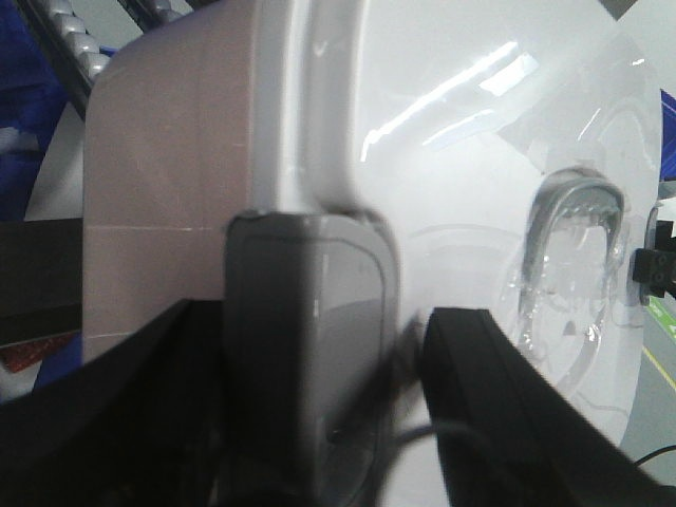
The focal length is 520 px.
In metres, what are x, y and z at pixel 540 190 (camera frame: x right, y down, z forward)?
(0.062, -0.012, 0.150)

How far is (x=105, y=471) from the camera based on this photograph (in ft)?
0.207

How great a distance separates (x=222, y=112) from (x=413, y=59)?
0.040 m

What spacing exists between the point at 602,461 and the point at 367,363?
4.6cm

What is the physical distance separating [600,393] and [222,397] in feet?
0.610

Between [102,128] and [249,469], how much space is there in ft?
0.273

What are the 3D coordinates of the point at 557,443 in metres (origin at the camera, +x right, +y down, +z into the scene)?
(0.030, 0.027, 0.067)

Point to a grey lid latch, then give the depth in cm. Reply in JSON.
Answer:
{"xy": [305, 348], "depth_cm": 8.7}

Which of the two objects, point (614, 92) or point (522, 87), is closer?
point (522, 87)

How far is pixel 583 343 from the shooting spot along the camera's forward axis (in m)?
0.194

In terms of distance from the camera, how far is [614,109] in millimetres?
178

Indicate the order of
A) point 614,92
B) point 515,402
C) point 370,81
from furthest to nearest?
point 614,92 > point 370,81 > point 515,402

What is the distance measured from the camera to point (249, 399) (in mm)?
91

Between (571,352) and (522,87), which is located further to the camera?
(571,352)

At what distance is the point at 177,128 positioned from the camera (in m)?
0.108

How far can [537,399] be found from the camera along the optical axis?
7.7 centimetres

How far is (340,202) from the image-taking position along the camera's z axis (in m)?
0.100

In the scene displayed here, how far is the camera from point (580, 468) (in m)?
0.062
